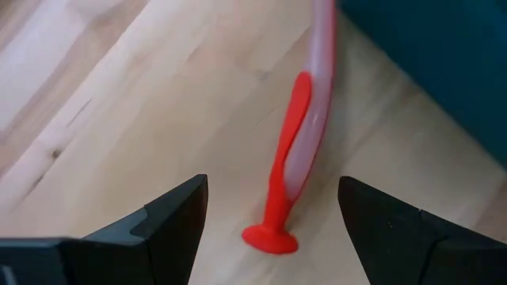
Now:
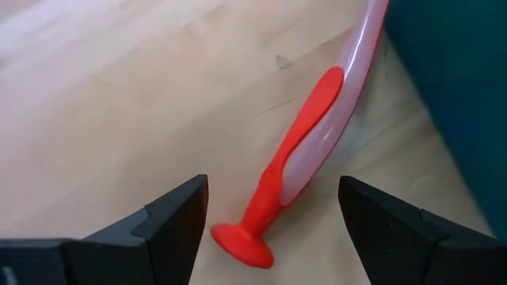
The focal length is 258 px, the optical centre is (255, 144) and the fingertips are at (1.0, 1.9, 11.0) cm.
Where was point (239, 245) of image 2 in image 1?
[265, 240]
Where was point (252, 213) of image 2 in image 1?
[269, 212]
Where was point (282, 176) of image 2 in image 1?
[284, 177]
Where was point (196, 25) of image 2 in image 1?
[183, 70]
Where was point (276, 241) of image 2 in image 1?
[298, 227]
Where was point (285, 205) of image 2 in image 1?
[293, 199]
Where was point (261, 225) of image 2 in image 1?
[279, 220]
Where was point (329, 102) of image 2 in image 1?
[305, 104]
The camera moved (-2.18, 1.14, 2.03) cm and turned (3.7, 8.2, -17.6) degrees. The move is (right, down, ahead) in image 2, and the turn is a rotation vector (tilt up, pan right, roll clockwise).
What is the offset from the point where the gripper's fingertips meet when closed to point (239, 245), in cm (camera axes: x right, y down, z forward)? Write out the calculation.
Match in image 1: (265, 240)
Lens distortion: small
Without the rotation = (265, 240) rotated by (-3.7, -8.2, 17.6) degrees = (195, 253)
Disparity in x = 195 - 239 = -44 px
Pixels from centre = 195 - 255 = -60 px
Depth = (focal length · move right - pixels from centre · move ahead) / disparity = (258 · (-2.18) - (-60) · 2.03) / (-44) = (-562.44 - (-121.8)) / (-44) = -440.64 / (-44) = 10.0 cm
Right of the camera = (x - centre x) · depth / focal length = (239 - 255) · 10.0 / 258 = -0.6 cm
Down from the camera = (y - centre y) · depth / focal length = (245 - 144) · 10.0 / 258 = 3.9 cm
Offset = (right, down, depth) - fingertips = (-0.6, 3.9, 10.0) - (1.0, 1.9, 11.0) = (-1.6, 2.0, -1.0) cm
Between the fingers? maybe
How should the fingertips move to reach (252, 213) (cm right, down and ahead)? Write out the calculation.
Match in image 1: (269, 212)
Lens distortion: small
Without the rotation = (269, 212) rotated by (-3.7, -8.2, 17.6) degrees = (208, 226)
Disparity in x = 208 - 252 = -44 px
Pixels from centre = 208 - 255 = -47 px
Depth = (focal length · move right - pixels from centre · move ahead) / disparity = (258 · (-2.18) - (-47) · 2.03) / (-44) = (-562.44 - (-95.41)) / (-44) = -467.03 / (-44) = 10.6 cm
Right of the camera = (x - centre x) · depth / focal length = (252 - 255) · 10.6 / 258 = -0.1 cm
Down from the camera = (y - centre y) · depth / focal length = (213 - 144) · 10.6 / 258 = 2.8 cm
Offset = (right, down, depth) - fingertips = (-0.1, 2.8, 10.6) - (1.0, 1.9, 11.0) = (-1.1, 0.9, -0.4) cm
Between the fingers? yes
